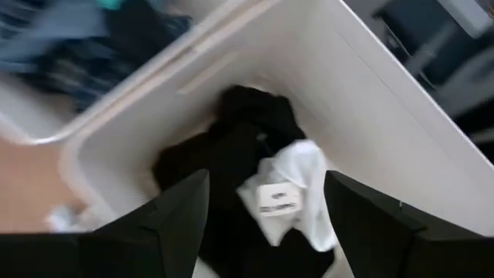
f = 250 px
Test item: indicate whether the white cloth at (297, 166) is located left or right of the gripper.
My answer: right.
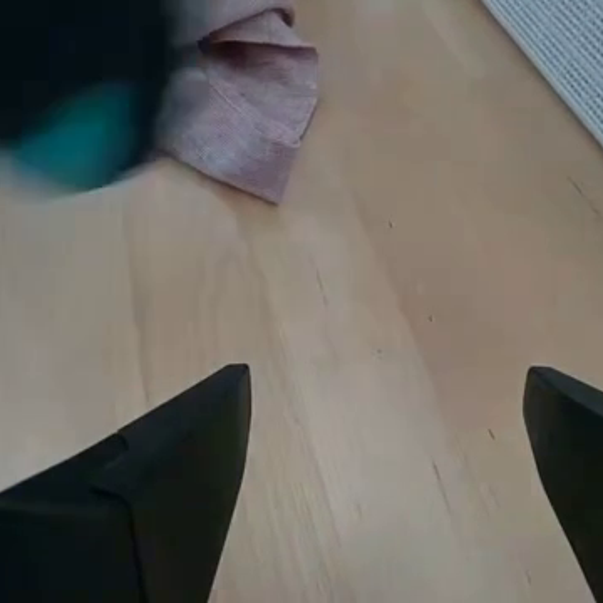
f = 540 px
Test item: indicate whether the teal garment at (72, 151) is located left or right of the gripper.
My answer: left.
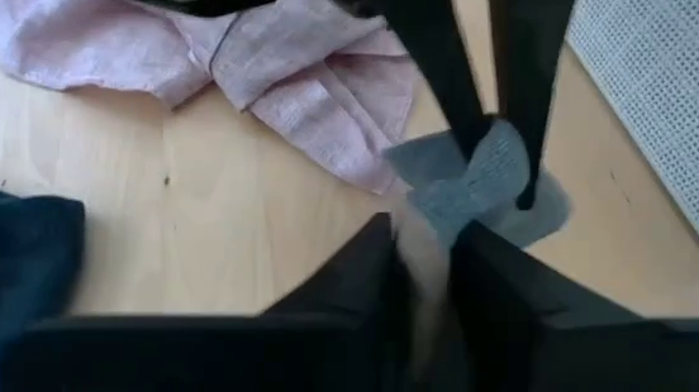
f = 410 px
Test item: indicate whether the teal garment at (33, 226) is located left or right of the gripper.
My answer: left.
